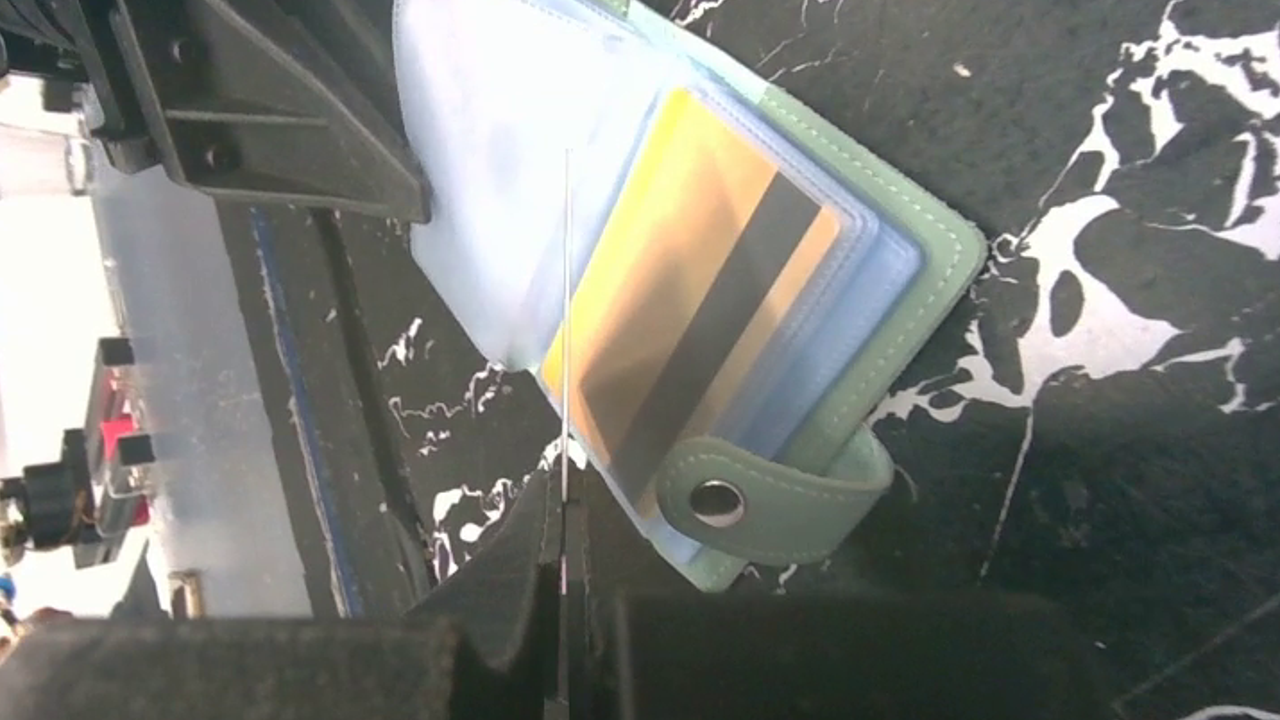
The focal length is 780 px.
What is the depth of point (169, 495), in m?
0.72
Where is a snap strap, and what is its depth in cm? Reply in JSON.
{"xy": [767, 495], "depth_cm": 13.3}
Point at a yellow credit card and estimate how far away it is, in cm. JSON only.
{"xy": [695, 307], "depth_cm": 16.8}
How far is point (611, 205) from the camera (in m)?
0.19
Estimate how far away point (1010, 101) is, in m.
0.12
